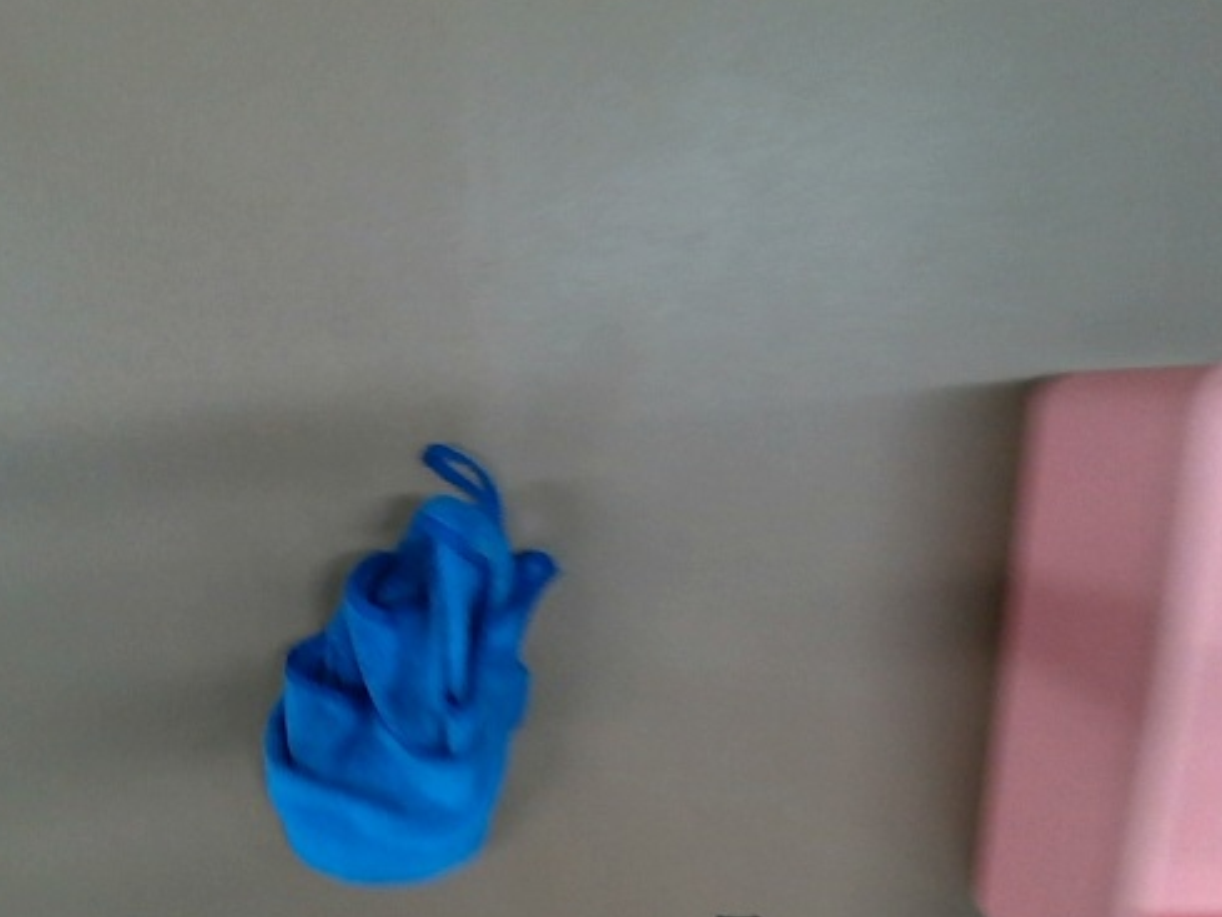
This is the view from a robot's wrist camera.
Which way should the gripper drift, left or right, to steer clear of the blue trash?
right

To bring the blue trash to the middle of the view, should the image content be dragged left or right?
right

